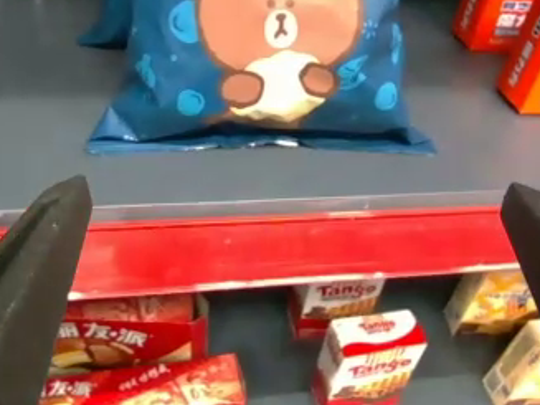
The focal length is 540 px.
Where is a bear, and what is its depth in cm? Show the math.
Pixel: (250, 30)
Opposite edges: (200, 21), (360, 29)
Span in pixels = sqrt((360 - 200)^2 + (29 - 21)^2) = 160 px
Physical span: about 8.3 cm
Depth = focal length * physical span / span in pixels = 540 * 8.3 / 160 = 28.0 cm
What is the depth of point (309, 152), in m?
0.326
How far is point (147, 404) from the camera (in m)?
0.493
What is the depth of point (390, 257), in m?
0.306
